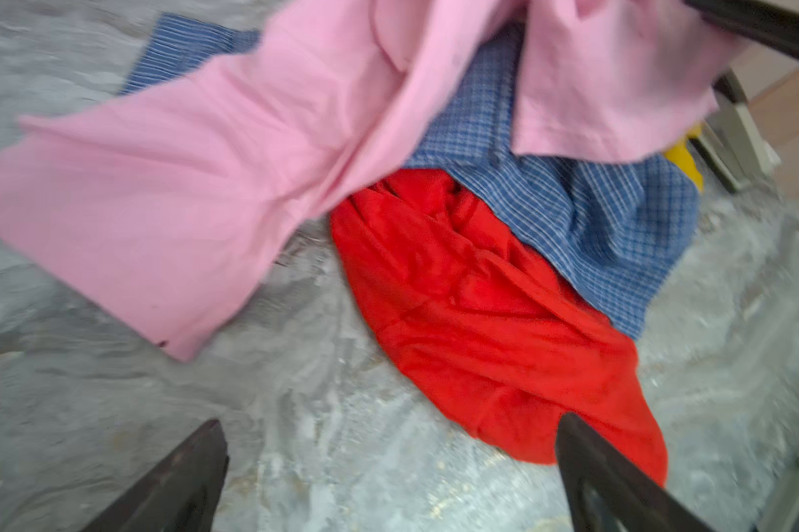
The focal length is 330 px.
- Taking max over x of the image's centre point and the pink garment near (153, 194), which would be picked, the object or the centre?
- the centre
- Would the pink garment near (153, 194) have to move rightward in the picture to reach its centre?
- yes
